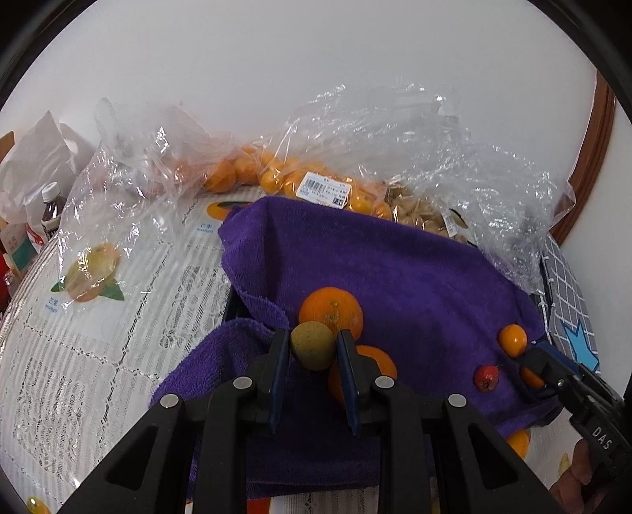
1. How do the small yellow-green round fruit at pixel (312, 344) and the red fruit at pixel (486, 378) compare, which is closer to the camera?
The small yellow-green round fruit.
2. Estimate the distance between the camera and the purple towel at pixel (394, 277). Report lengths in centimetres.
22.4 cm.
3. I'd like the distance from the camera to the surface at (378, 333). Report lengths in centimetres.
17.4 cm.
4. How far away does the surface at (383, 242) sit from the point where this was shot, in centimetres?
23.4 cm.
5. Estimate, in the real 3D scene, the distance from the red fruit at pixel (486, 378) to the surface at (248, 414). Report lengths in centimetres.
18.0 cm.
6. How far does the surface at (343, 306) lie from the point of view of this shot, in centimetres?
14.5 cm.
